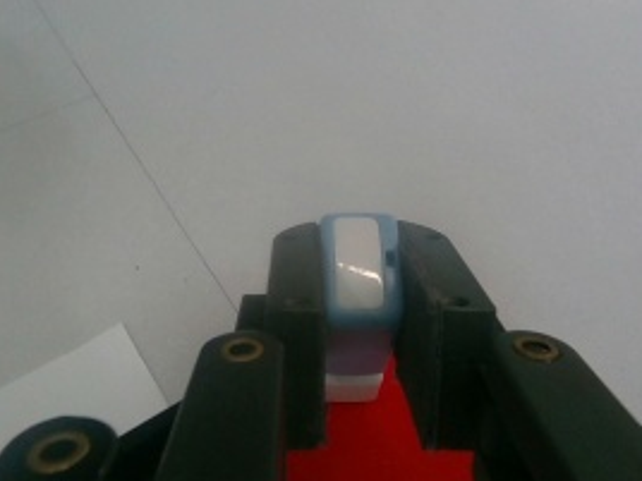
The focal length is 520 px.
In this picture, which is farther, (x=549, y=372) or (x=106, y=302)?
(x=106, y=302)

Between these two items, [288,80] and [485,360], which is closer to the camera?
[485,360]

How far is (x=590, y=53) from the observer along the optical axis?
237mm

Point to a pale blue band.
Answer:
[355,276]

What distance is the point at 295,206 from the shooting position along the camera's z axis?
0.181 meters

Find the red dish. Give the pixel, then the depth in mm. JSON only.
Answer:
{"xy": [379, 455], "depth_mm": 127}

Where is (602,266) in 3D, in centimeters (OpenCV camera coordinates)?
(9.4, 0.9, 17.6)

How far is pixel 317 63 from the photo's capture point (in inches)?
8.71

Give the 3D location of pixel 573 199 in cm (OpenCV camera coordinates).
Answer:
(9.2, -1.5, 19.1)

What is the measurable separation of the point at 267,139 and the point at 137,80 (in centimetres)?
6.2

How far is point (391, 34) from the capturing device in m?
0.235

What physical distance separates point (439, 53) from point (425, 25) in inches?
0.80

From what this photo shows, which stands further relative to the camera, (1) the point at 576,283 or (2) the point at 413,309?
(1) the point at 576,283

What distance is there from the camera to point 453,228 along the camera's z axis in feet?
0.591

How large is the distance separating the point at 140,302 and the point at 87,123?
81mm

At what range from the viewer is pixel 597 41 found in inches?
9.52

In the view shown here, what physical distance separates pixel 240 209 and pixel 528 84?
136mm

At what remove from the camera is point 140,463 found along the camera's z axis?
0.061 metres

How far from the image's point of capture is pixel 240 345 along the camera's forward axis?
2.84 inches
